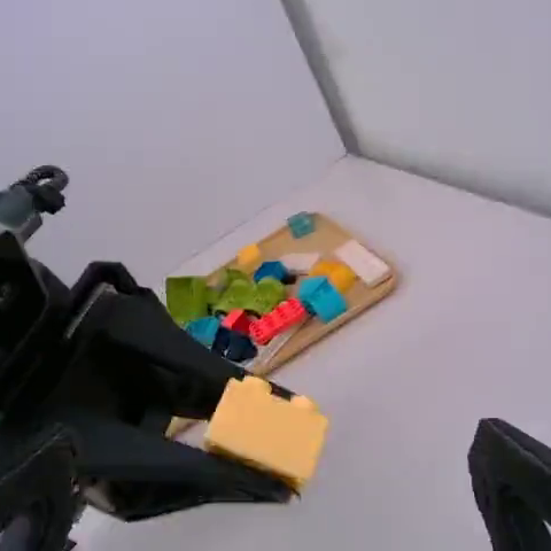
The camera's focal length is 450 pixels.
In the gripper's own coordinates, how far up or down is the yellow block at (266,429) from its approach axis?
Down: 2.2 centimeters

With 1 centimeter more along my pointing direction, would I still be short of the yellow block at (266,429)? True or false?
True

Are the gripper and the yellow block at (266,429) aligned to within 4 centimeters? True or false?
True

